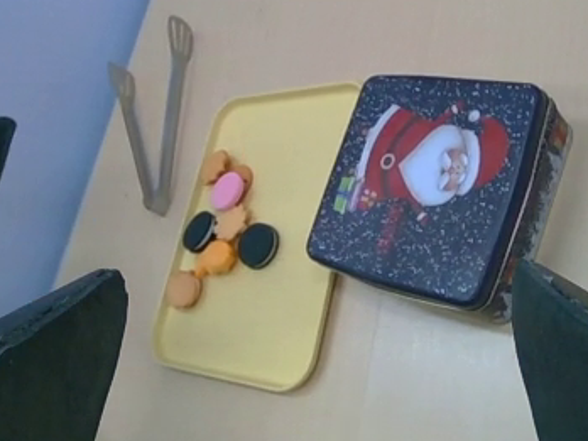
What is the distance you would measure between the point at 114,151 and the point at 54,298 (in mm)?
804

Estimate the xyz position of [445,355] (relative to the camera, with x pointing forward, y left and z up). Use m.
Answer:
(0.513, -0.117, -0.104)

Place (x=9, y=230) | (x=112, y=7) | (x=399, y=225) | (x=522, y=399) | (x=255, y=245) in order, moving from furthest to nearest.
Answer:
(x=112, y=7), (x=9, y=230), (x=255, y=245), (x=399, y=225), (x=522, y=399)

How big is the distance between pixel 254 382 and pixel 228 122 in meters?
0.304

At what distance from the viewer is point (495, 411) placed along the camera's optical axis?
18.66 inches

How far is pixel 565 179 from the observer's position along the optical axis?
1.630ft

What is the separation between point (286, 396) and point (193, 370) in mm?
116

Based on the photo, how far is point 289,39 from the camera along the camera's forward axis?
2.475 ft

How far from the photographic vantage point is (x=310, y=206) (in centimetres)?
64.6

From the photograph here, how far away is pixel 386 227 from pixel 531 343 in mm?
387

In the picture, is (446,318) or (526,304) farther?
(446,318)

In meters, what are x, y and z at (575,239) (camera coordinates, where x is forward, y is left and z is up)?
(0.478, -0.207, -0.014)

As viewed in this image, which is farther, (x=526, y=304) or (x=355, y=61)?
(x=355, y=61)

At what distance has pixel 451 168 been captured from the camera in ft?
1.608

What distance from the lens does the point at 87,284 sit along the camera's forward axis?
0.134m

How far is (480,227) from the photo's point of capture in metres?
0.459

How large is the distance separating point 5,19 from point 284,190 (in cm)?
50.6

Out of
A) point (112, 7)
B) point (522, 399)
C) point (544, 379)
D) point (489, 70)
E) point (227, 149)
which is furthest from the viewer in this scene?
point (112, 7)

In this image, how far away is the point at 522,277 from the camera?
5.44 inches

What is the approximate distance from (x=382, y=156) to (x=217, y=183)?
9.32 inches

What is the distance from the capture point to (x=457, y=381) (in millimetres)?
500

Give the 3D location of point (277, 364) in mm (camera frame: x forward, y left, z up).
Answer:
(608, 13, -129)

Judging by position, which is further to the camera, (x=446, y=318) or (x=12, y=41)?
(x=12, y=41)
